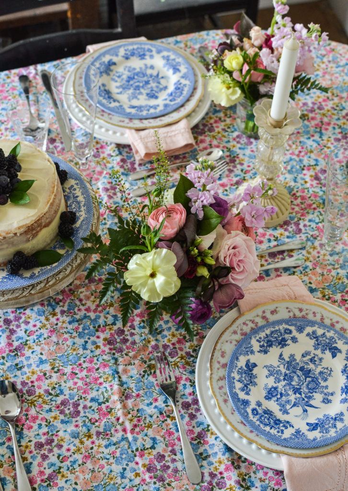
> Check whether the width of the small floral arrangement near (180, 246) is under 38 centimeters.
yes
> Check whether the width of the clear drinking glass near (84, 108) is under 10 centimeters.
yes
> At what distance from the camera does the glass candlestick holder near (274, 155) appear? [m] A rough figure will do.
about 1.14 meters
